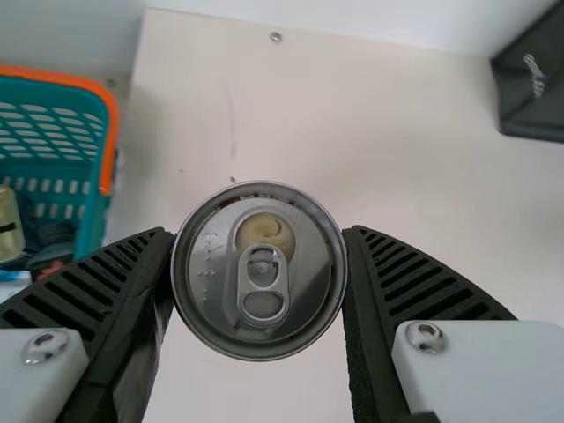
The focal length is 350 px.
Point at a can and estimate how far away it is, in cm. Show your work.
Pixel: (259, 263)
Edges: (259, 181), (259, 360)
Size in the image = 360 - 181 = 179 px
Actual size ≈ 5.5 cm
Distance = focal length × actual size / size in the image = 350 × 5.5 / 179 = 10.8 cm
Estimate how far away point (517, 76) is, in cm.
45.2
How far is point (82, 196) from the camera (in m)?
0.501
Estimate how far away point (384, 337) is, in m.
0.076
